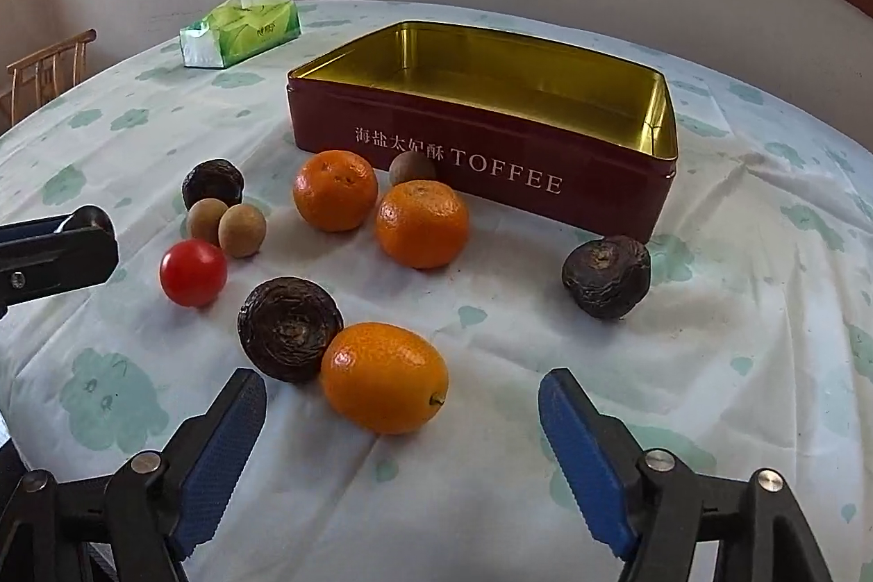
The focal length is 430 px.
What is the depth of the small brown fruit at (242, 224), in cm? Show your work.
Actual size ≈ 2.6 cm
Opposite edges: (242, 203), (242, 258)
Size in pixels = 258 − 203 = 55 px
Distance from the camera = focal length × actual size / size in pixels = 430 × 2.6 / 55 = 20.3 cm
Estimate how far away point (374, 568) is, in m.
0.103
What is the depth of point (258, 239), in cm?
19.5
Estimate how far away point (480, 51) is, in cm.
34.3
